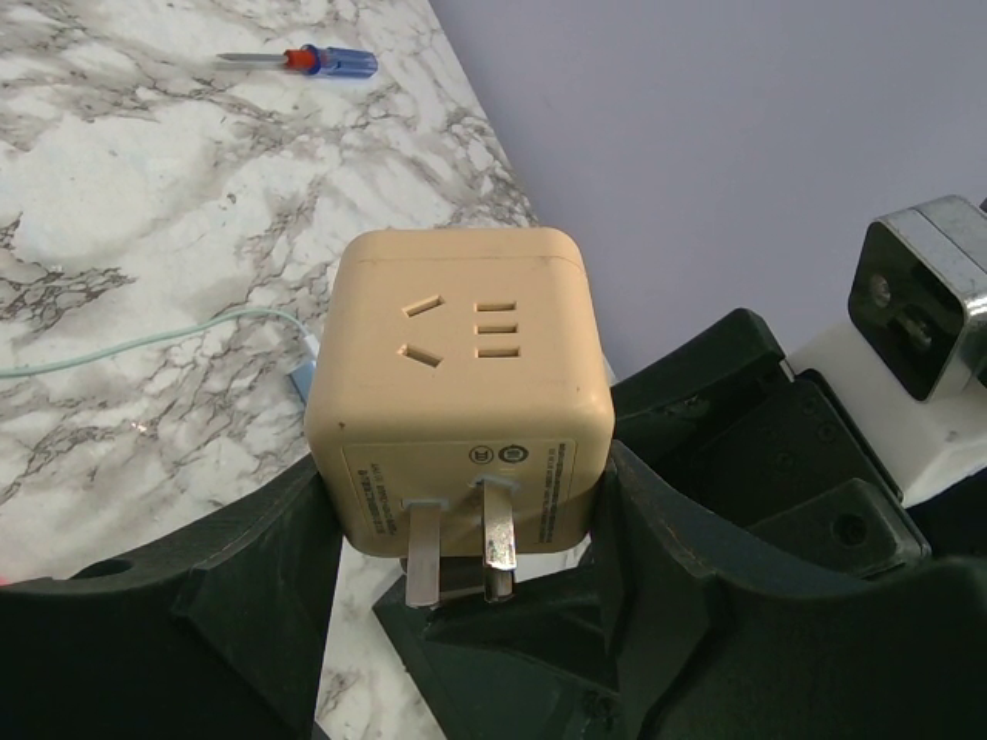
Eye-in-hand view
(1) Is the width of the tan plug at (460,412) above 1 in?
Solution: Yes.
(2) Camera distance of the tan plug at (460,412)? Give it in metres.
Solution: 0.105 m.
